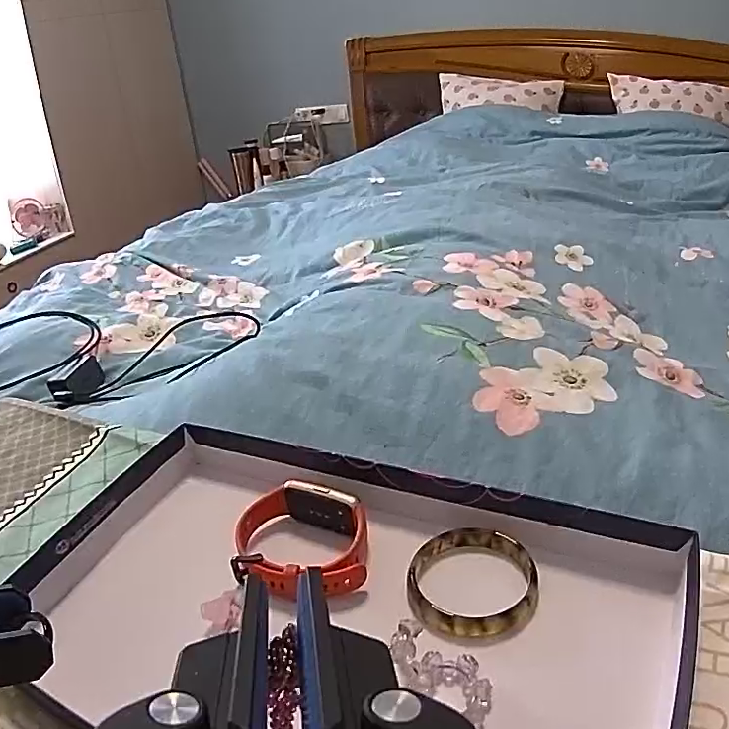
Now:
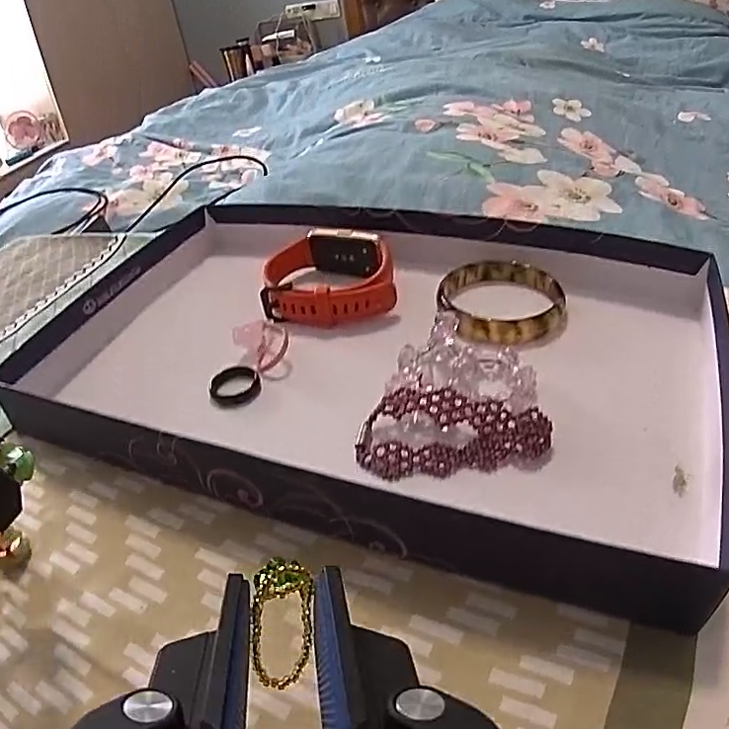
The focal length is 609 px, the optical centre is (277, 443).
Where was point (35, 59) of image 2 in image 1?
[45, 146]
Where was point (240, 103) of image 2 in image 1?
[242, 224]
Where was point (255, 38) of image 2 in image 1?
[263, 140]
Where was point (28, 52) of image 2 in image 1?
[38, 138]
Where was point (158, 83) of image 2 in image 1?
[165, 179]
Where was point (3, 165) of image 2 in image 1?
[7, 254]
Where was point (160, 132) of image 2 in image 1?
[160, 253]
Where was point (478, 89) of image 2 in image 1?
[480, 235]
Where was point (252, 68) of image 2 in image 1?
[259, 173]
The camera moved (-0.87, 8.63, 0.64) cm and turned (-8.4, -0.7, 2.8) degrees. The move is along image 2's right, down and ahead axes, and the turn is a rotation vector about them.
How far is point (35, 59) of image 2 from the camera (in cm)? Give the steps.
Same point in image 1: (45, 146)
Lens distortion: too large to triangulate
Depth ≈ 195.5 cm
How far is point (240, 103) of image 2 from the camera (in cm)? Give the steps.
Same point in image 1: (242, 224)
Lens distortion: too large to triangulate
Depth ≈ 114.7 cm
